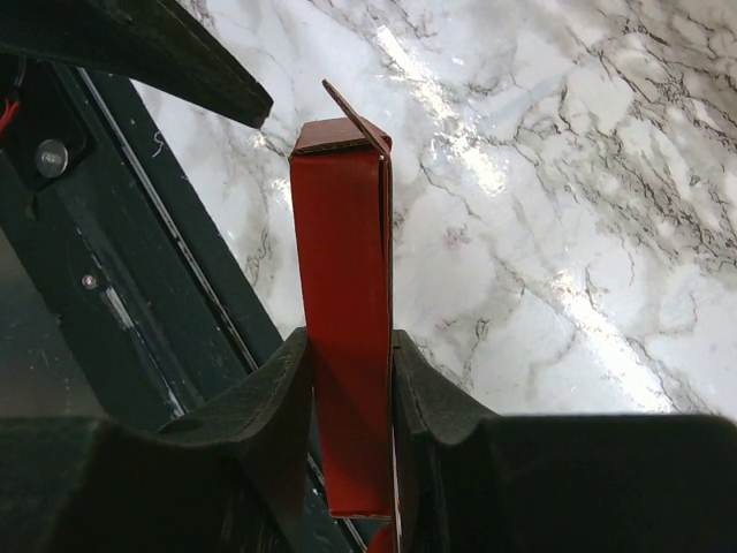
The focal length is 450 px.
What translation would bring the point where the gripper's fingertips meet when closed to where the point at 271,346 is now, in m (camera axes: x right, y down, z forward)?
(-0.067, 0.029, 0.179)

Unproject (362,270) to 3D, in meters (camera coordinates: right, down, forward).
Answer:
(-0.003, -0.002, 0.123)

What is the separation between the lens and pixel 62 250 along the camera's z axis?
358mm

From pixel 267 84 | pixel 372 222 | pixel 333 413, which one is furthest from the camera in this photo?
pixel 267 84

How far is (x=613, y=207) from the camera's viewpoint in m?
0.272

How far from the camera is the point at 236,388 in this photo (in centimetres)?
9.4

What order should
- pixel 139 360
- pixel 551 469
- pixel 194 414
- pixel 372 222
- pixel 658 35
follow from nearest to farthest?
1. pixel 551 469
2. pixel 194 414
3. pixel 372 222
4. pixel 658 35
5. pixel 139 360

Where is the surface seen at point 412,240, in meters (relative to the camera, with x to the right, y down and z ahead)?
(0.027, -0.026, 0.300)

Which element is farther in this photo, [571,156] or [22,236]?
[22,236]

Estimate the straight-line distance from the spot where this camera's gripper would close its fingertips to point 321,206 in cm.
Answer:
5.0

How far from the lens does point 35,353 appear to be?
37.0 cm

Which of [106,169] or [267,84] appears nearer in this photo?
[267,84]

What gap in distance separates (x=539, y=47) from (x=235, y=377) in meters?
0.303

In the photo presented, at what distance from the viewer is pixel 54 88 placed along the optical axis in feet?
1.152

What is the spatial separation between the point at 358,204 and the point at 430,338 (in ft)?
0.649

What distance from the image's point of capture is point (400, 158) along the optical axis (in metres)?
0.299

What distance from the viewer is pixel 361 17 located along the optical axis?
30.1 centimetres

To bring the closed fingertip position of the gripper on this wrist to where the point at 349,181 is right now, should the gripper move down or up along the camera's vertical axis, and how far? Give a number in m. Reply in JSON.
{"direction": "up", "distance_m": 0.044}

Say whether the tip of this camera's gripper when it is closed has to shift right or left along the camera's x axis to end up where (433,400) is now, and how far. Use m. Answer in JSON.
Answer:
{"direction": "right", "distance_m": 0.018}

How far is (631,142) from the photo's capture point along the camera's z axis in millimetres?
268

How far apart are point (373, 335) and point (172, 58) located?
0.083m

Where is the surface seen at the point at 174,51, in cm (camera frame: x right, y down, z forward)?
(-3.3, -3.8, 7.5)

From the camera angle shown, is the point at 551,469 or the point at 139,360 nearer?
the point at 551,469

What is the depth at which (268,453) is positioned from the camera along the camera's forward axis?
0.243 feet

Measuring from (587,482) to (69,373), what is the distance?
42.6 centimetres

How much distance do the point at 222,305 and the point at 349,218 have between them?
244 millimetres

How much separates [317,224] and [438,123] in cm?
20.2
